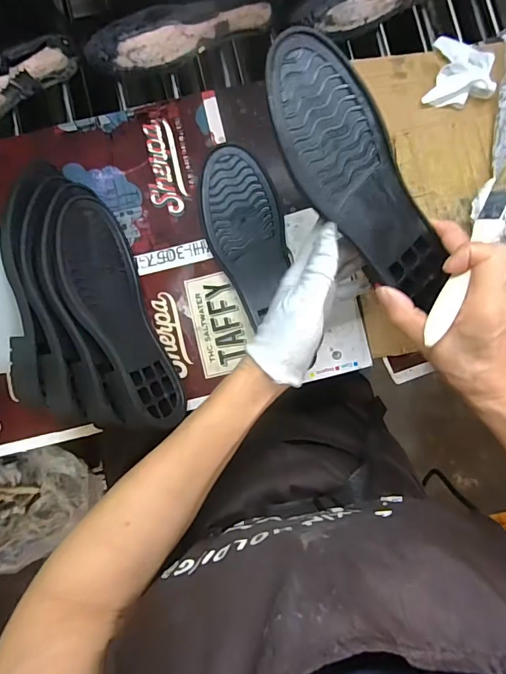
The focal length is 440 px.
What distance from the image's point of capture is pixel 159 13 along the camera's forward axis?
0.45 meters

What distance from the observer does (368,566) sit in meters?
0.21

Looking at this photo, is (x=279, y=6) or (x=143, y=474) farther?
(x=279, y=6)

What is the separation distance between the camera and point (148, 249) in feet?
1.55

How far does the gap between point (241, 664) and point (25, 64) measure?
1.907 feet

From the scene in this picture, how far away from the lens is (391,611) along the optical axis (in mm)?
200

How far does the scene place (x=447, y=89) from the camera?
0.42 metres

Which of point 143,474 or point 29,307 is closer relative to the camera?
point 143,474

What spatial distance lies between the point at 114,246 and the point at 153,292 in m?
0.06

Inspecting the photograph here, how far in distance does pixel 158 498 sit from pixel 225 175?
31.7 centimetres

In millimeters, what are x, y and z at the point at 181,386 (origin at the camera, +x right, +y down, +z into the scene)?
(-70, 49, 447)

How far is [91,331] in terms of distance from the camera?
0.40 meters

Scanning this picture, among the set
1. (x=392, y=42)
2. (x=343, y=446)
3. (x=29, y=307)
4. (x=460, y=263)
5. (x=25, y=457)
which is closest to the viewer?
(x=460, y=263)

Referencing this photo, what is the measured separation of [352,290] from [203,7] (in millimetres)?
352

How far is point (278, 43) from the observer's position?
11.34 inches

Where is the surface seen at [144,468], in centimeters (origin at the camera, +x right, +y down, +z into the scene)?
(-7.6, 9.4, 32.4)

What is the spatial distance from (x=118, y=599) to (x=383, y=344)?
30.4cm

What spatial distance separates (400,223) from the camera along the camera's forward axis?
32.7 centimetres

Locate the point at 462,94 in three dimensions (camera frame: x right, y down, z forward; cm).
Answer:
(22.2, -25.6, 43.2)

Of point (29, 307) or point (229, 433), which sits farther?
point (29, 307)

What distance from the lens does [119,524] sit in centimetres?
30.8

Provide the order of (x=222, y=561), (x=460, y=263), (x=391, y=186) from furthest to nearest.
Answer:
(x=391, y=186), (x=460, y=263), (x=222, y=561)

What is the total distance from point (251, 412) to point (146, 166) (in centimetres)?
30.3
